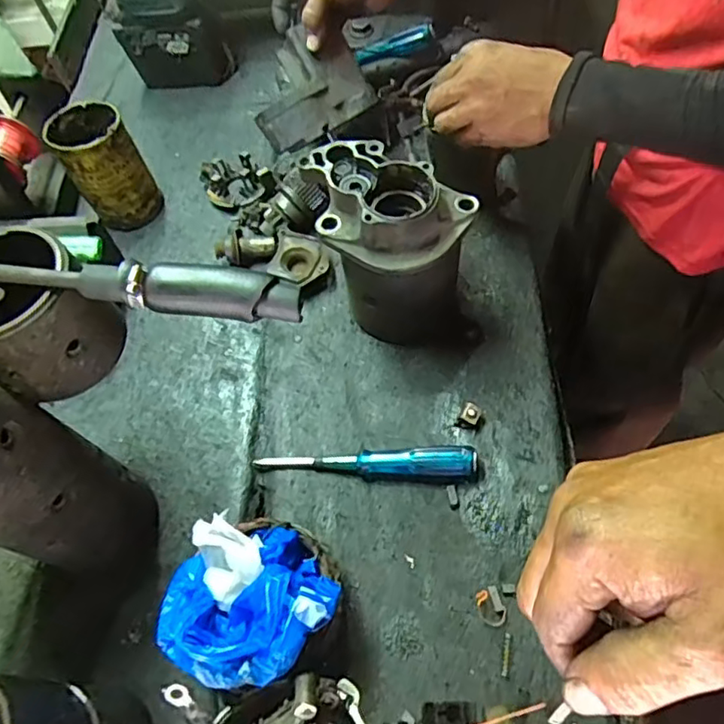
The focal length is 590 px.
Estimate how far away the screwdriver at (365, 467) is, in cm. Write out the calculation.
Edges: (252, 464), (478, 464)
Real span parallel to the image plane ≈ 20.3 cm
Apparent span = 478 − 252 = 226 px
Depth = focal length × real span ÷ apparent span = 590 × 20.3 ÷ 226 = 53.0 cm
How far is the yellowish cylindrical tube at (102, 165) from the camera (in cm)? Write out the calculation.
Edges: (64, 106), (147, 224)
Real span parallel to the image plane ≈ 15.8 cm
Apparent span = √((147 − 64)² + (224 − 106)²) = 144 px
Depth = focal length × real span ÷ apparent span = 590 × 15.8 ÷ 144 = 64.7 cm
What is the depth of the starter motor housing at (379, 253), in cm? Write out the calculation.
Edges: (378, 140), (379, 341)
Real span parallel to the image plane ≈ 18.7 cm
Apparent span = √((379 − 378)² + (341 − 140)²) = 201 px
Depth = focal length × real span ÷ apparent span = 590 × 18.7 ÷ 201 = 54.9 cm
